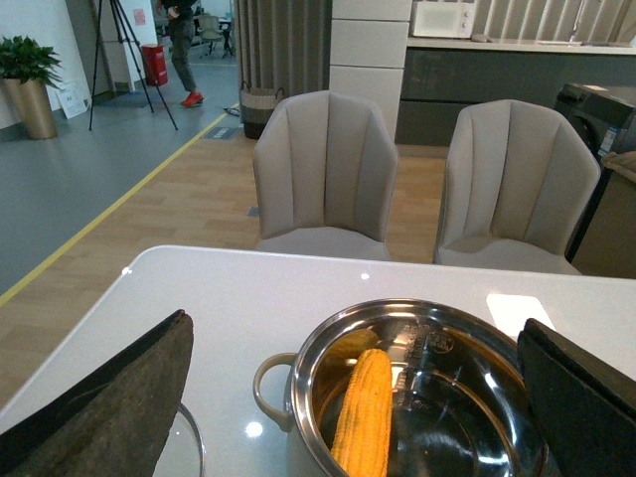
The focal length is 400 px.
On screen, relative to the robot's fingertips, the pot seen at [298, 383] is lower.
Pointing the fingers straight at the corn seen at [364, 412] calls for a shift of 34 millimeters right and 241 millimeters down.
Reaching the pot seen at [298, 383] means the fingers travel 26 millimeters left, 222 millimeters down and 173 millimeters forward.
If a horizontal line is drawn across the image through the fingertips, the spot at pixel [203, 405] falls below it.
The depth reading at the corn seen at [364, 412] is 357 millimeters.
